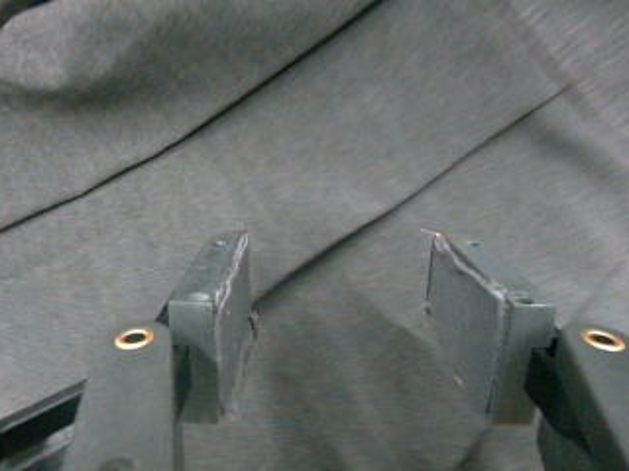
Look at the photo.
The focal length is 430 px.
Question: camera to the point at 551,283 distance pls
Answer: 16.4 centimetres from the camera.

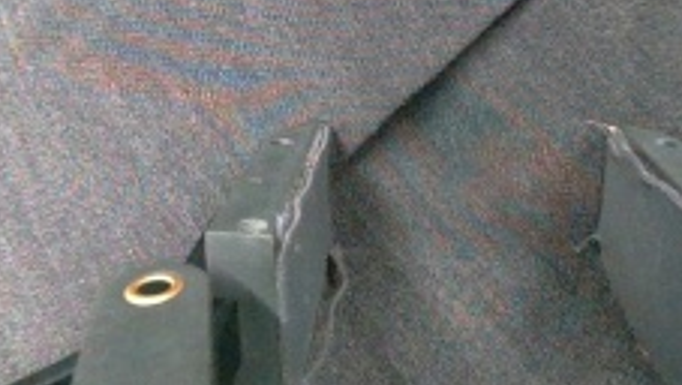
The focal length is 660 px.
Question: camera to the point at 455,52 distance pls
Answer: 12.0 centimetres from the camera.

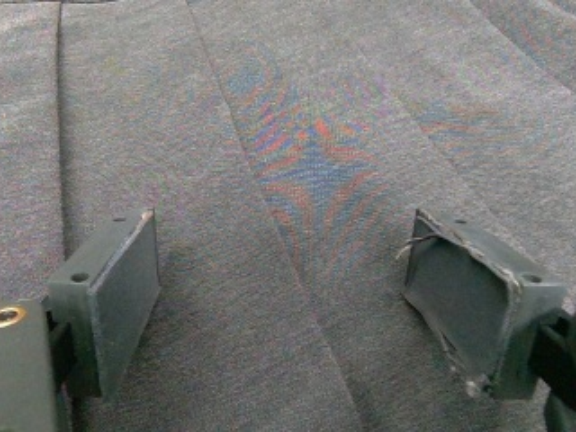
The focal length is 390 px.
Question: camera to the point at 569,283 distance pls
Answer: 11.2 centimetres from the camera.

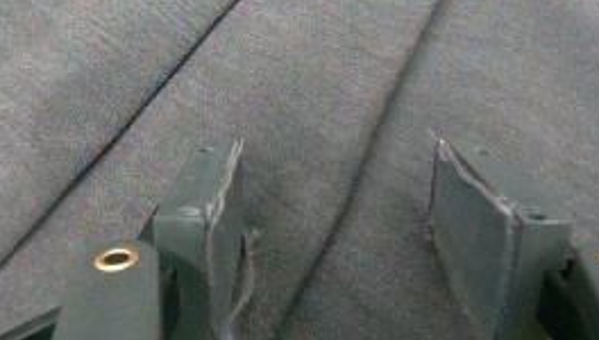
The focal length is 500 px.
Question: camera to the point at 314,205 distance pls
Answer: 11.1 centimetres from the camera.

